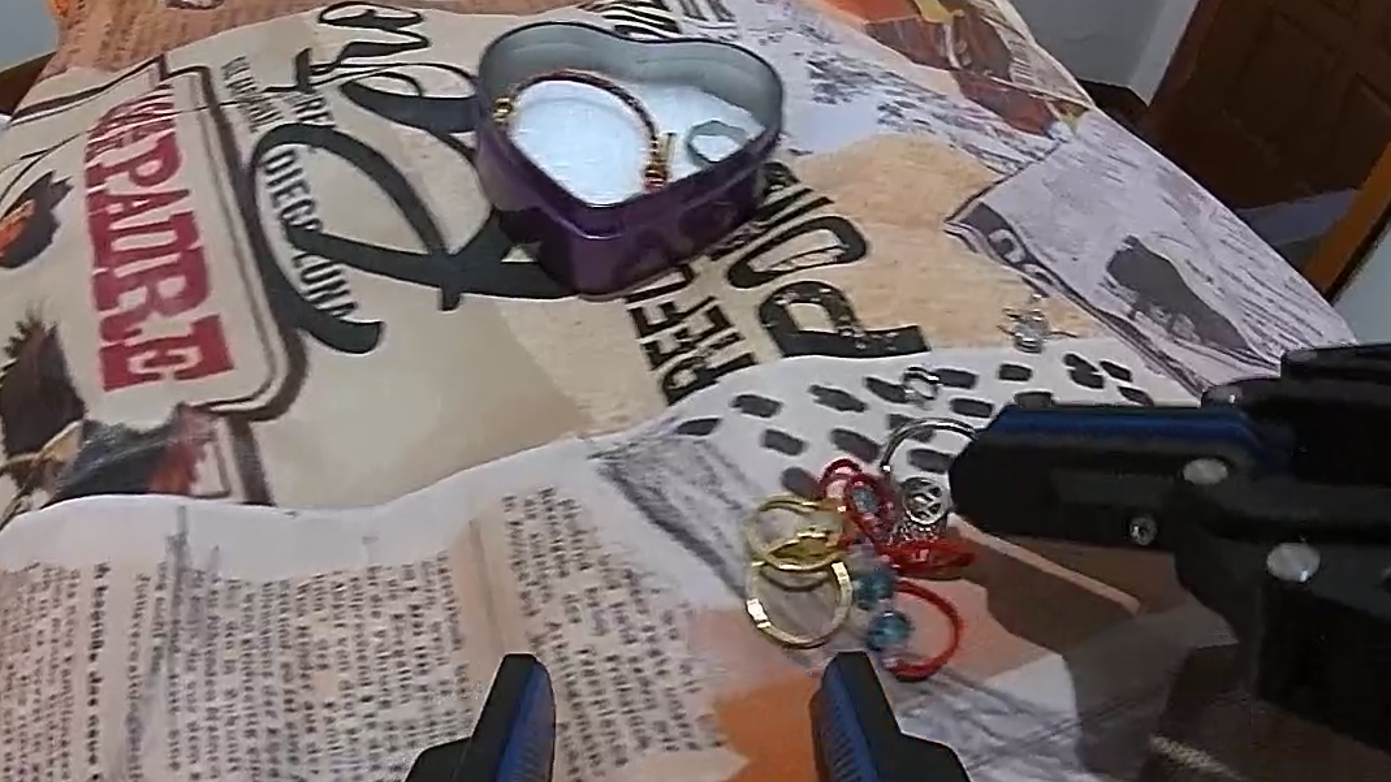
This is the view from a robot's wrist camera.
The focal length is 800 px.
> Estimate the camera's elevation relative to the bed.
Approx. 5 inches.
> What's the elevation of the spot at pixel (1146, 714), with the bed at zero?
Approx. 1 inch.
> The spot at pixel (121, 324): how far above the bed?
Approx. 0 inches.
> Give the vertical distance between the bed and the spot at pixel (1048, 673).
Approx. 1 inch.
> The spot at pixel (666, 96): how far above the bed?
Approx. 1 inch.
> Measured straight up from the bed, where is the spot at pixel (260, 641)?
Approx. 0 inches.
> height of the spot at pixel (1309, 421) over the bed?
Approx. 3 inches.
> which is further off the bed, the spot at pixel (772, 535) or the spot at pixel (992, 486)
The spot at pixel (992, 486).
